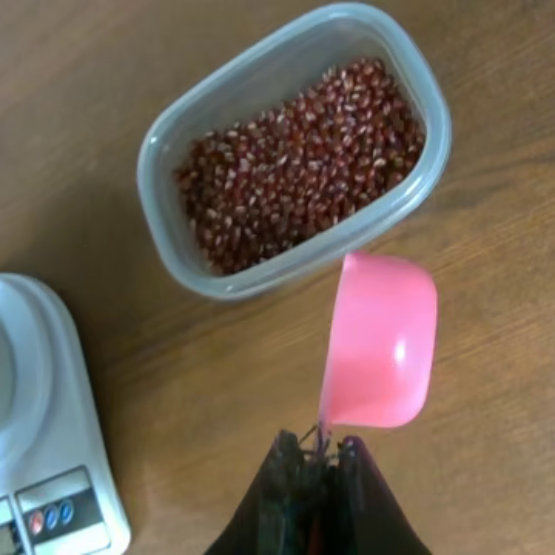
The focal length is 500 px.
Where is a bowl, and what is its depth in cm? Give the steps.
Position in the image: (344, 31)
Opposite edges: (156, 247), (428, 65)
Span in pixels = √((428 − 156)² + (247 − 65)²) = 327 px
True span ≈ 16.2 cm
Distance from the camera = focal length × true span / span in pixels = 500 × 16.2 / 327 = 24.8 cm
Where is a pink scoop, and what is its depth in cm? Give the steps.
Position in the image: (383, 333)
Opposite edges: (369, 425), (395, 258)
Span in pixels = √((395 − 369)² + (425 − 258)²) = 169 px
True span ≈ 3.7 cm
Distance from the camera = focal length × true span / span in pixels = 500 × 3.7 / 169 = 10.9 cm
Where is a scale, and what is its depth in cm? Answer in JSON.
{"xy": [26, 498], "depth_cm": 34.1}
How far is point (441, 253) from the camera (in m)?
0.29
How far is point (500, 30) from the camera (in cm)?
29.3
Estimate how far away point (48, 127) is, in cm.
41.5
